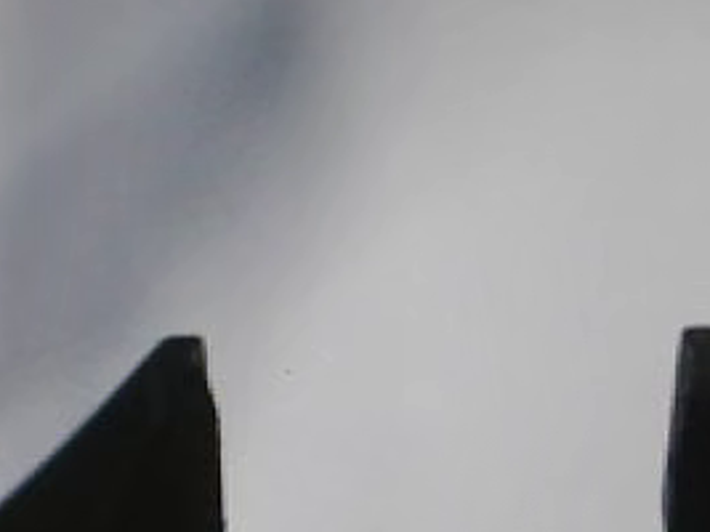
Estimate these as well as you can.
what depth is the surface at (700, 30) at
321 mm.
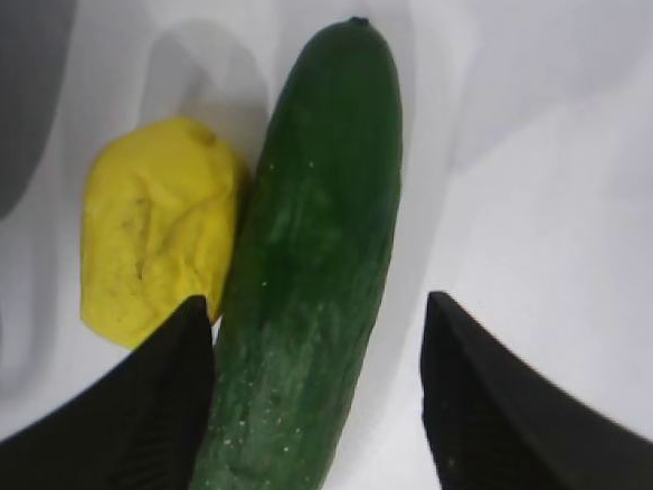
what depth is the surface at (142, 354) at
92 mm.
